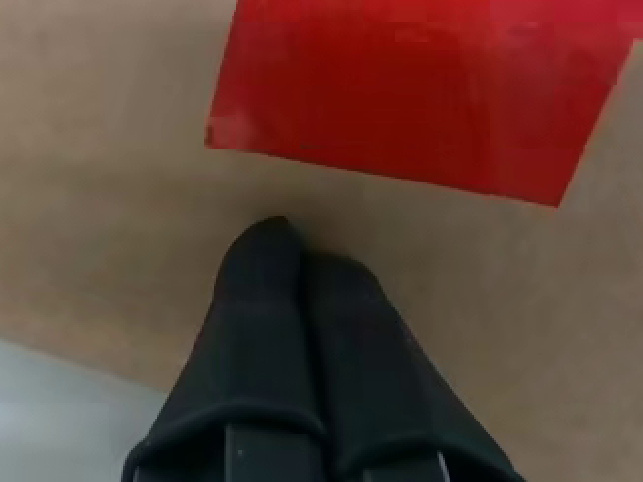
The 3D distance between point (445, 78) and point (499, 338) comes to 35 millimeters.
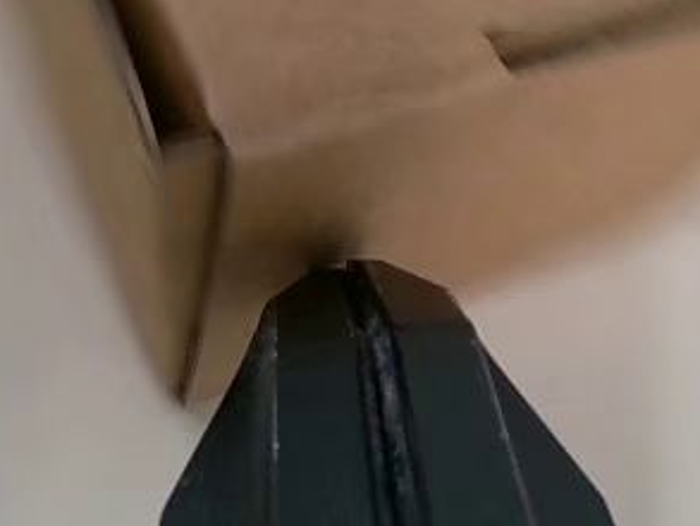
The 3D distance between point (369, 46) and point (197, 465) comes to 35 millimeters.
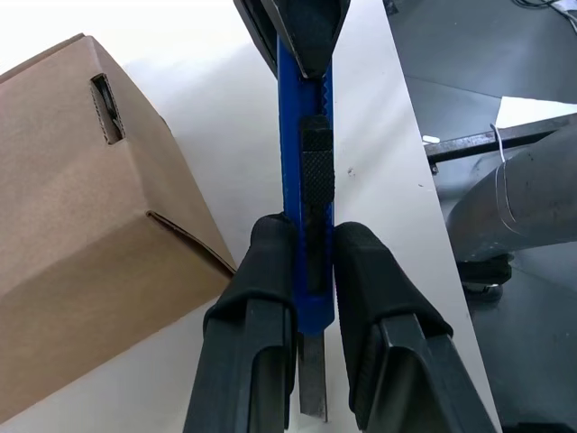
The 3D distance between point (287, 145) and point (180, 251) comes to 42 millimeters.
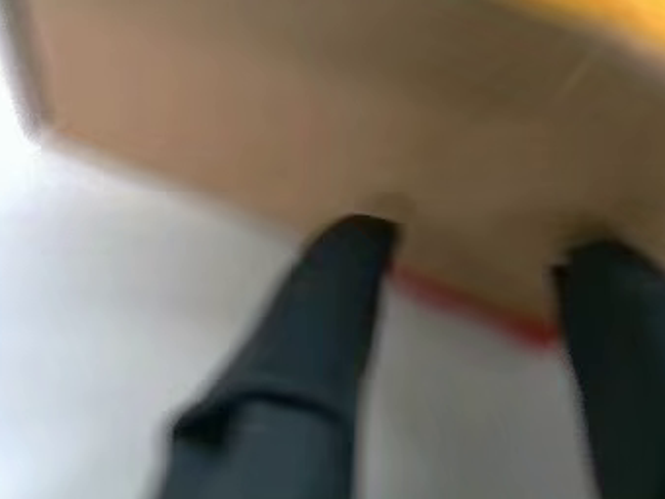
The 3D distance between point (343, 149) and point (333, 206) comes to 11 millimeters.
